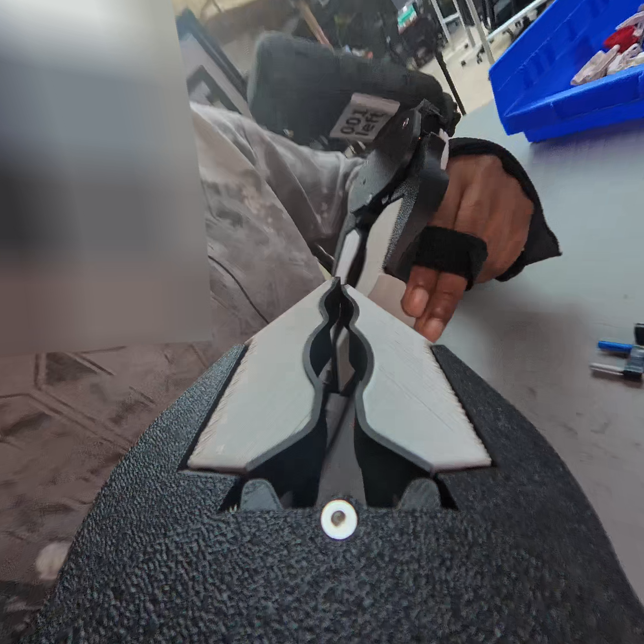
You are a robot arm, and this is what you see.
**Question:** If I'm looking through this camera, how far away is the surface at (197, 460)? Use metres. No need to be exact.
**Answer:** Maybe 0.07 metres.

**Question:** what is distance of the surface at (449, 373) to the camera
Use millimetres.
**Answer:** I'd estimate 84 millimetres.

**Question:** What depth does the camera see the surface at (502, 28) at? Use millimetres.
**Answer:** About 1685 millimetres from the camera.

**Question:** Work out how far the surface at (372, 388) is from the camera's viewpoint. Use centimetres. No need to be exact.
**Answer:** Close to 8 centimetres.

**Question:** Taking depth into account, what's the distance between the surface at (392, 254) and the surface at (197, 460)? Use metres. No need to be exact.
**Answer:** It comes to 0.12 metres.

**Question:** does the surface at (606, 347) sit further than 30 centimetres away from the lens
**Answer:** no

